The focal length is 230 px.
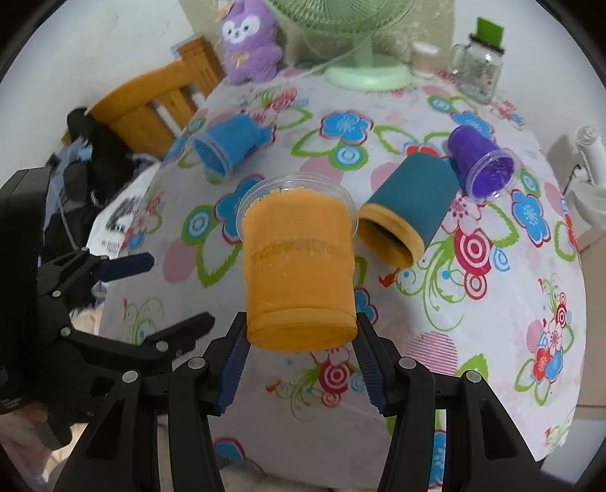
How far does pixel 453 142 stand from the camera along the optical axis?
0.211 m

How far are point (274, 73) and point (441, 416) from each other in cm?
62.0

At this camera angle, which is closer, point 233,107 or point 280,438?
point 280,438

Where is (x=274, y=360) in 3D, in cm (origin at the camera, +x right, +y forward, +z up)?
(-2.4, 19.9, -9.2)

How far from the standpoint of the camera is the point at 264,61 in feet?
1.138

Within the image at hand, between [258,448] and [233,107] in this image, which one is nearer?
[258,448]

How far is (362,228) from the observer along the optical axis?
0.690 feet

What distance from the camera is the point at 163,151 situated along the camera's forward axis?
738 millimetres

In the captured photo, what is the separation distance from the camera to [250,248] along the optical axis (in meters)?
0.110

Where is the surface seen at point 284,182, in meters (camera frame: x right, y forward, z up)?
(-0.009, 0.118, 0.040)

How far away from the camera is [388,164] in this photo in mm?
251

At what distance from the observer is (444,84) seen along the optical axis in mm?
305

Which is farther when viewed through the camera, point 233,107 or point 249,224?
point 233,107

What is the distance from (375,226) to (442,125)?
228 mm

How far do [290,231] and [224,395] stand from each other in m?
0.073

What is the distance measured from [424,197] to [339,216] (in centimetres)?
10.2

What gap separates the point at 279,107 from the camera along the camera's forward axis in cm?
33.6
